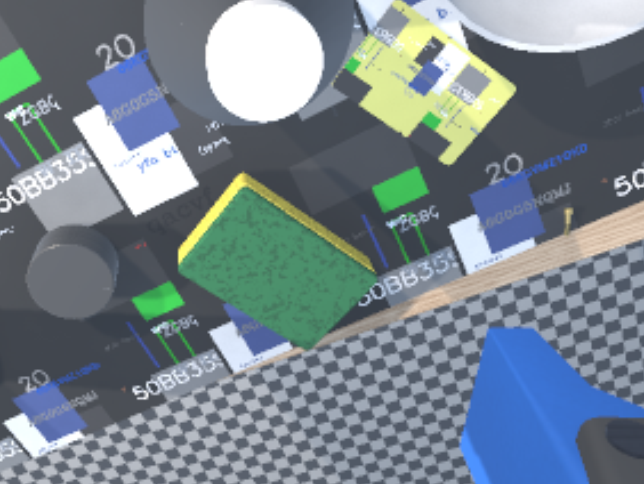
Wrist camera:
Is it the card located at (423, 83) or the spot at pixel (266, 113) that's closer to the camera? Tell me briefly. The spot at pixel (266, 113) is closest.
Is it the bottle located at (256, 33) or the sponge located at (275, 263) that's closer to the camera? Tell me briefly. The bottle is closest.
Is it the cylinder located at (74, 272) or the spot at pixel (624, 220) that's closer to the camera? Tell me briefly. The cylinder located at (74, 272) is closest.
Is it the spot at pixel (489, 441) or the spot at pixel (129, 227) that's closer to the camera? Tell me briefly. The spot at pixel (489, 441) is closest.
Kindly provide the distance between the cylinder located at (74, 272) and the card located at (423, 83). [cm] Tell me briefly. 21.9 cm
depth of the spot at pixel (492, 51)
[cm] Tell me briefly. Estimated at 38.6 cm.
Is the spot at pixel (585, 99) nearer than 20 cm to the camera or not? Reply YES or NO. NO
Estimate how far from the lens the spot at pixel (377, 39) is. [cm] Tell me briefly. The camera is 37.1 cm from the spot at pixel (377, 39).
